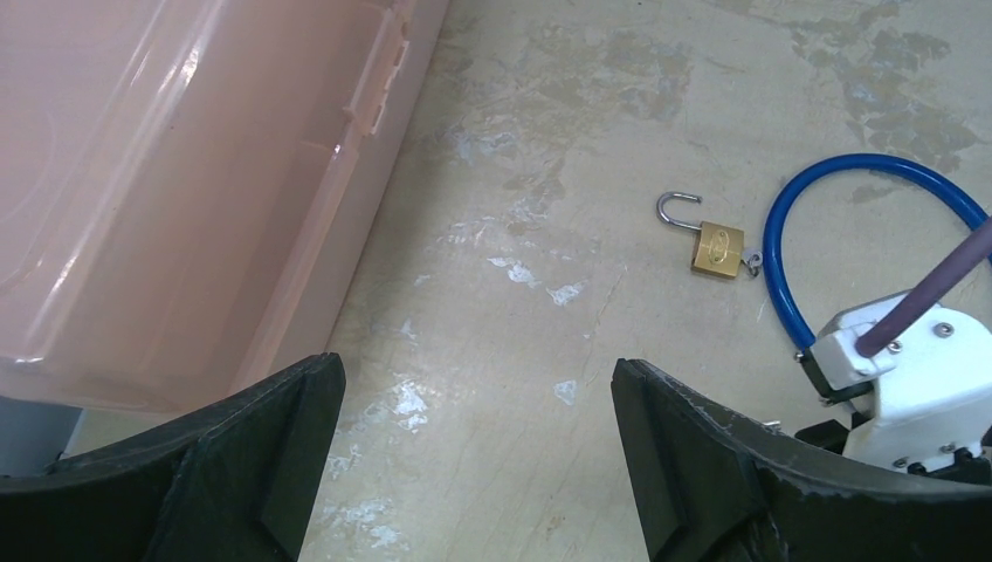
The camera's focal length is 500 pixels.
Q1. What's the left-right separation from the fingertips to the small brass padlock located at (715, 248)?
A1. Just about 0.162 metres right.

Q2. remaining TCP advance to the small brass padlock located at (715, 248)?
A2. 0.180 metres from the fingertips.

